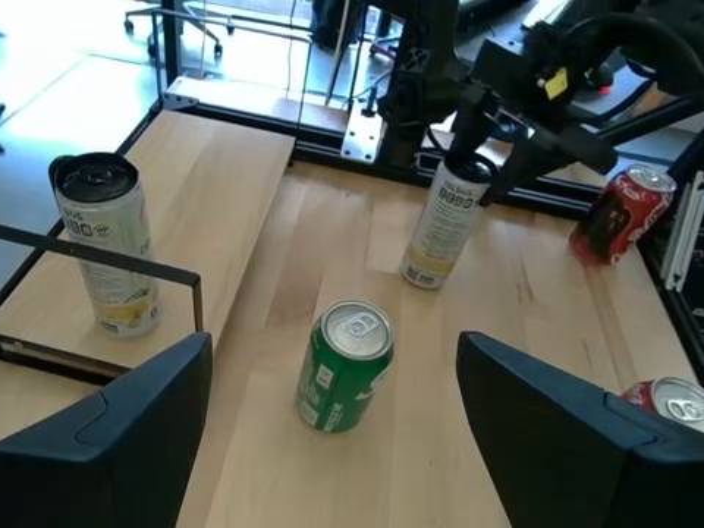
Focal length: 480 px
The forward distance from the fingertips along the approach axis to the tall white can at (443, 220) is 37.5 cm.
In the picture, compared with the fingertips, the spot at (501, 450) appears lower.
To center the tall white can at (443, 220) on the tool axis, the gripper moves 14.9 cm to the right and 6.3 cm down.
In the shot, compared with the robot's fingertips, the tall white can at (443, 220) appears higher.
